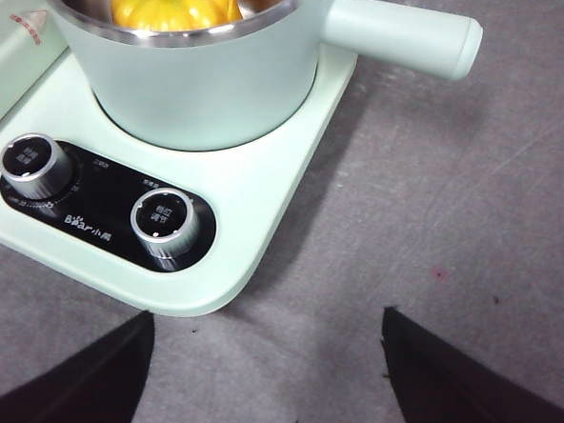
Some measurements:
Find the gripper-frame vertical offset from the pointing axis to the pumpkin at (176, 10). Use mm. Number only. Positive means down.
-96
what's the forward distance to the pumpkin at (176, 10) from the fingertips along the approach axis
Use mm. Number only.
174
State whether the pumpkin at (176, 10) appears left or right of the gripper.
left
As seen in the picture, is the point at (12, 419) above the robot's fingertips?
no
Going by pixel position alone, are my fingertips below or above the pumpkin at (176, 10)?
below
